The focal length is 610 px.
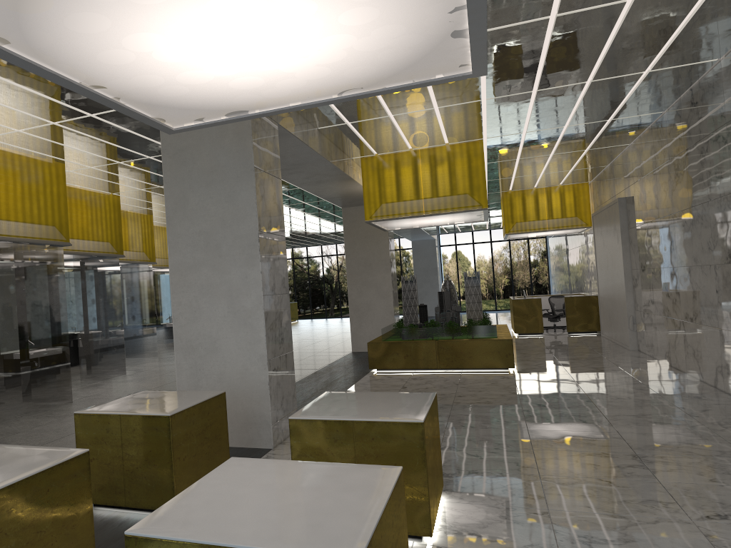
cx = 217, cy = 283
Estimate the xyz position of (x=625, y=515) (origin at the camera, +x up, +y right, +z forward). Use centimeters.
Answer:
(-228, 400, 598)

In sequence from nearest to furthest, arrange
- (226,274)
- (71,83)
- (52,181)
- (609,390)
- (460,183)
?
1. (71,83)
2. (226,274)
3. (609,390)
4. (52,181)
5. (460,183)

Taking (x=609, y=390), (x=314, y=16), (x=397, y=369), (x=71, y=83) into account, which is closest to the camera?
(x=314, y=16)

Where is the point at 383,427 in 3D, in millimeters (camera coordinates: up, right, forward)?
(-1349, 1546, 5684)

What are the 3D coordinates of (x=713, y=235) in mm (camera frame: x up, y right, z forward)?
(887, 9273, 11386)

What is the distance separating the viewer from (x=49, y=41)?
401 centimetres

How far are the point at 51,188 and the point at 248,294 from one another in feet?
23.5

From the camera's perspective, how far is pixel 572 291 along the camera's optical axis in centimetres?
3149

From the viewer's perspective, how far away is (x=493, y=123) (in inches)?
541

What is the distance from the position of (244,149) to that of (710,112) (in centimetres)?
874

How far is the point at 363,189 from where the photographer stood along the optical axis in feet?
54.3

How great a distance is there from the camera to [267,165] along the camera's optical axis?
32.9 ft

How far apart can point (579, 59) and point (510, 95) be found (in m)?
1.79

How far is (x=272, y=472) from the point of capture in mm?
4237

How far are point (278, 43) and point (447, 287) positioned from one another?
17.3 meters

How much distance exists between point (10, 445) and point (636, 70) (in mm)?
11869

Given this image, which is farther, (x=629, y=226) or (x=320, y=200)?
(x=320, y=200)

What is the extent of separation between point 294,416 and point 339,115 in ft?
26.7

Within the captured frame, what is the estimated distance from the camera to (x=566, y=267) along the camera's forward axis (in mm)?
33045

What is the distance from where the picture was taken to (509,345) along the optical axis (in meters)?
15.4

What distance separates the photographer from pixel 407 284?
61.4 feet

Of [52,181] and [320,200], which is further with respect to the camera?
[320,200]

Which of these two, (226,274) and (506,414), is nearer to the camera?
(226,274)
